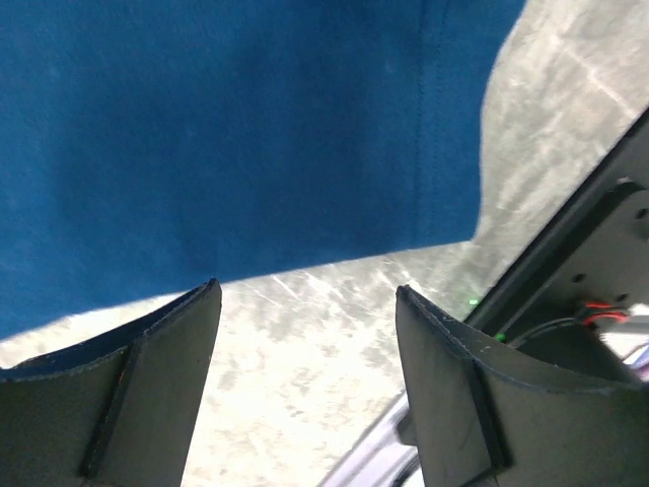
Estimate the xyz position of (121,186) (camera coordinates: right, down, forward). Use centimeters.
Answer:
(-7.0, -2.1, 13.7)

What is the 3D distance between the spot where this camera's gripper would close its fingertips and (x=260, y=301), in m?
0.041

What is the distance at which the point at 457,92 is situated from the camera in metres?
0.142

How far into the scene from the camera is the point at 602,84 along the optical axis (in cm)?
15.3

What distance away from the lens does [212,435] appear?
23.4 centimetres

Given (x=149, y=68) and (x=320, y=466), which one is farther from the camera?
(x=320, y=466)

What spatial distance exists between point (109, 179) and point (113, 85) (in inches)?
1.24

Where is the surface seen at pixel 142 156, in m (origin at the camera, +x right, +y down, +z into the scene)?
(-0.061, -0.030, 0.132)

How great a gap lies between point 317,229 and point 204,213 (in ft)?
0.148

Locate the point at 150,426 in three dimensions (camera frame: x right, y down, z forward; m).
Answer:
(-0.040, 0.042, 0.092)

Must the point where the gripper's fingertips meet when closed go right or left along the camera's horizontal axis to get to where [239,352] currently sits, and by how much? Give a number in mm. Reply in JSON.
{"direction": "left", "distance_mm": 36}

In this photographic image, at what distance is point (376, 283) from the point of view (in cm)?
18.9

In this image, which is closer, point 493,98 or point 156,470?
point 156,470

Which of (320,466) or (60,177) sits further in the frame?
(320,466)

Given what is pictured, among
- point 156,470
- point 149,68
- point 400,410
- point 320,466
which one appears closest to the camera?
point 156,470

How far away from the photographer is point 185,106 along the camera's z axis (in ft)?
0.413

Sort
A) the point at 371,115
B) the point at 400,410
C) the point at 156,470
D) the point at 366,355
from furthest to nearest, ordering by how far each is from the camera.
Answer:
the point at 400,410
the point at 366,355
the point at 371,115
the point at 156,470

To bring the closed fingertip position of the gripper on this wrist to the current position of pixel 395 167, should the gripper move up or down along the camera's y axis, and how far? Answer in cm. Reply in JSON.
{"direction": "up", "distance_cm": 4.8}

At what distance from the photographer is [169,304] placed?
0.118 meters

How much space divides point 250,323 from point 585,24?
178mm

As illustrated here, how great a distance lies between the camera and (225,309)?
181 mm

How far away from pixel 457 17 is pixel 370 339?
0.151m

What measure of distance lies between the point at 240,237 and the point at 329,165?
4.5cm

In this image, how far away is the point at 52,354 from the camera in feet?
0.264

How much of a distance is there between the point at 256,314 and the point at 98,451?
115 millimetres

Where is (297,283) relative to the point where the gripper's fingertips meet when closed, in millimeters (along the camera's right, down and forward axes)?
(-6, -1, 31)

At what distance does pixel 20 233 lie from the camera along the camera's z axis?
0.139 m
